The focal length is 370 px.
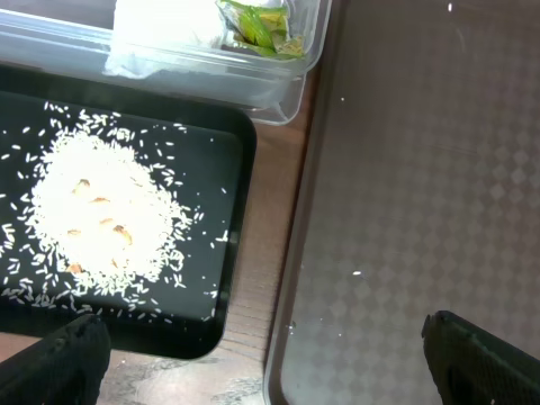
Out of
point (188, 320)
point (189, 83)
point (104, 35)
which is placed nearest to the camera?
point (104, 35)

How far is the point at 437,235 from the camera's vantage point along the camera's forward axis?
0.32 m

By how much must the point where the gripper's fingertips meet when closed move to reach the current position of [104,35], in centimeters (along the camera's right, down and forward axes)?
(-9.5, -13.2, 11.7)

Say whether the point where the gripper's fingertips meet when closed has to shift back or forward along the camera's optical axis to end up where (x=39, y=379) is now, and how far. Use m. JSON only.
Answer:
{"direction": "back", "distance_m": 0.025}

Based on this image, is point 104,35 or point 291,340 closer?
point 104,35

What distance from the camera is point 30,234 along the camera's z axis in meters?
0.29

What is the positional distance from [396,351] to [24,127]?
0.36 metres

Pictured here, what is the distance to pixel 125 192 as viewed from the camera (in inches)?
11.80

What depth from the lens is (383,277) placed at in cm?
31.2

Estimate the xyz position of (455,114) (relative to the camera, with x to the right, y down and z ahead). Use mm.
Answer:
(166, -79, 329)

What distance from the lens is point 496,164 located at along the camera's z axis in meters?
0.33

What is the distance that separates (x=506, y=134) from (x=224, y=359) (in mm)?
317

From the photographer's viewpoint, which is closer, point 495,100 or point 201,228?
point 201,228

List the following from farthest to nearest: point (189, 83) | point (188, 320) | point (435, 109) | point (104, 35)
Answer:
1. point (435, 109)
2. point (188, 320)
3. point (189, 83)
4. point (104, 35)

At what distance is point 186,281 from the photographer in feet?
0.98

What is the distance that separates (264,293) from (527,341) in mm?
232

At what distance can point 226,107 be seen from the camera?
0.28 m

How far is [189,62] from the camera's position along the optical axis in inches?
8.82

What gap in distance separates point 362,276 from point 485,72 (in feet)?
0.71

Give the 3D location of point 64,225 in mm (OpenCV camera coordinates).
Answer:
(-168, 19, 293)

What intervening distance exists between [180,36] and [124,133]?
92mm

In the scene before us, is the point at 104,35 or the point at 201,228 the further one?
the point at 201,228

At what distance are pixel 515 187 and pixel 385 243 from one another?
0.430 feet

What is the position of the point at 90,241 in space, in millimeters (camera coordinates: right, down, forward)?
(-146, 32, 294)

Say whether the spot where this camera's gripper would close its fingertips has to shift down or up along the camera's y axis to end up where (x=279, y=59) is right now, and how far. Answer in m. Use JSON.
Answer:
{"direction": "up", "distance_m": 0.116}

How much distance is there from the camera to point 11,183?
11.55 inches

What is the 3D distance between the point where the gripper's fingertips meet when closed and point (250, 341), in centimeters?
22.0
